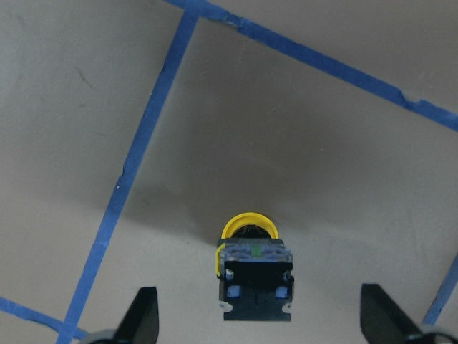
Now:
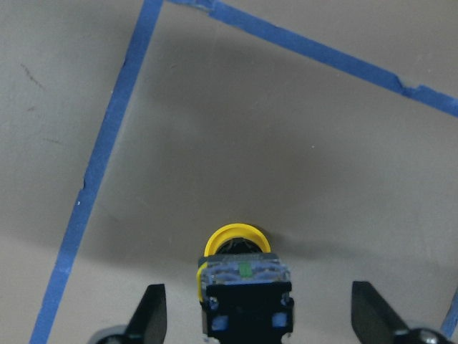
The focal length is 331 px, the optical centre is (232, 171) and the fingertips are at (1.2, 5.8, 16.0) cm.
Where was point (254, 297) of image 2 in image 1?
[261, 273]
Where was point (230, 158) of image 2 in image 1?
[248, 155]
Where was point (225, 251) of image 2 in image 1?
[240, 235]
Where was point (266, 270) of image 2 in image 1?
[273, 252]
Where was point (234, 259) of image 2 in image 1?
[247, 242]
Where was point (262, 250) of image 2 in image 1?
[271, 236]
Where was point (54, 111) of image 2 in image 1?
[101, 108]
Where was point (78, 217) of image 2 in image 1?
[117, 199]
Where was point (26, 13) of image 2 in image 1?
[82, 23]
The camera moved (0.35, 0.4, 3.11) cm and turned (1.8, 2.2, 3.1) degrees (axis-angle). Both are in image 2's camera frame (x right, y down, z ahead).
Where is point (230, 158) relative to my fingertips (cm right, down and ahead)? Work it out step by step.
Same point in image 1: (248, 155)
Lens distortion: small
Without the rotation = (248, 155) rotated by (-1.8, -2.2, -3.1) degrees = (235, 165)
Disparity in y = 165 - 158 = 7 px, too small to triangulate
Depth ~ 19.8 cm
Right of the camera = (x - centre x) * depth / focal length = (230 - 232) * 19.8 / 331 = -0.1 cm
Down from the camera = (y - centre y) * depth / focal length = (158 - 171) * 19.8 / 331 = -0.8 cm
Offset = (right, down, depth) - fingertips = (-0.1, -0.8, 19.8) - (1.2, 5.8, 16.0) = (-1.3, -6.6, 3.8) cm
If I closed now, would that point be between the fingertips? no
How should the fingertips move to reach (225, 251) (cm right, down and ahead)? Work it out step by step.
Same point in image 1: (240, 235)
Lens distortion: small
Without the rotation = (240, 235) rotated by (-1.8, -2.2, -3.1) degrees = (231, 246)
Disparity in x = 231 - 225 = 6 px, too small to triangulate
Depth ~ 18.6 cm
Right of the camera = (x - centre x) * depth / focal length = (225 - 232) * 18.6 / 331 = -0.4 cm
Down from the camera = (y - centre y) * depth / focal length = (251 - 171) * 18.6 / 331 = 4.5 cm
Offset = (right, down, depth) - fingertips = (-0.4, 4.5, 18.6) - (1.2, 5.8, 16.0) = (-1.6, -1.3, 2.6) cm
If I closed now, would that point be between the fingertips? no
